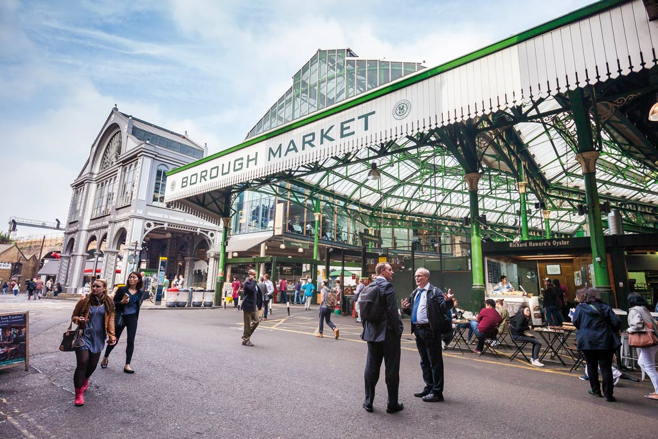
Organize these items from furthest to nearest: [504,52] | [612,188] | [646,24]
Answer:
1. [612,188]
2. [504,52]
3. [646,24]

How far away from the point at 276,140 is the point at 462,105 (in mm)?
6545

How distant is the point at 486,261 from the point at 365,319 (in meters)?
10.6

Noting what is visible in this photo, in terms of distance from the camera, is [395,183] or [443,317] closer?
[443,317]

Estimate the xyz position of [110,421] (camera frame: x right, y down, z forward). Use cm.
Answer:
(-232, 215, 358)

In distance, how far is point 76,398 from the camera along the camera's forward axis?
13.3ft

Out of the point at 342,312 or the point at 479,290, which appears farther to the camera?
the point at 342,312

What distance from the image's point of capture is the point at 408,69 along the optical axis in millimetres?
16844

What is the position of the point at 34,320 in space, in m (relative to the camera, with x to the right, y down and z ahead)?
(-10.33, 3.54, 11.83)

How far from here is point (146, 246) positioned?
4009cm

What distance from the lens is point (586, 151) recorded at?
9.23 metres

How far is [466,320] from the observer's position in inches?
334

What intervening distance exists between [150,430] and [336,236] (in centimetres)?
3020

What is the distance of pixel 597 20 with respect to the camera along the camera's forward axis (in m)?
6.04

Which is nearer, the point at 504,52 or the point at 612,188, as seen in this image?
the point at 504,52

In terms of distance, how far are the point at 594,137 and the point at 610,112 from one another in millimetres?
1650

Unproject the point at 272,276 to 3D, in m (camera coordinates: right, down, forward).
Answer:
(-3.87, 3.84, 22.92)

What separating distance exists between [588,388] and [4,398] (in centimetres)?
827

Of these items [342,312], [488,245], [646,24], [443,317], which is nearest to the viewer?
[443,317]

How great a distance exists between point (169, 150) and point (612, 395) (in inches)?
1408

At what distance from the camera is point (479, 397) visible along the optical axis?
4.67 m

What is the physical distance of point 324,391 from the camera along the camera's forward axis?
15.6 feet

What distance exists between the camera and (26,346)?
5.73 meters
